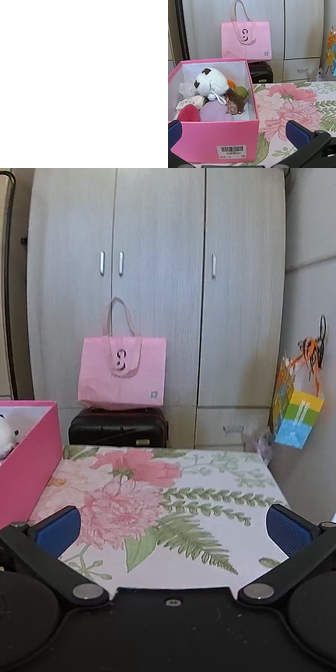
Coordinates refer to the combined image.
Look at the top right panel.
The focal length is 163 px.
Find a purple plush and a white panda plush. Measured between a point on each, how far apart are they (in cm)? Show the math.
Purple plush: pixel (215, 111), depth ≈ 36.6 cm
White panda plush: pixel (211, 84), depth ≈ 38.4 cm
Difference in the image plane ≈ 6.2 cm
Depth difference = 38.4 - 36.6 = 1.8 cm
Total distance = √(difference in the image plane² + depth difference²) = √(6.2² + 1.8²) = 6.5 cm
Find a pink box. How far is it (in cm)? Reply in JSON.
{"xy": [208, 140], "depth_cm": 25.1}
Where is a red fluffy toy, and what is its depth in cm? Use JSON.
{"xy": [188, 113], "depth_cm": 36.3}
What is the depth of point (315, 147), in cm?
7.2
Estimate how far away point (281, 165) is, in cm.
6.1
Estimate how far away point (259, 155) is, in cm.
29.8
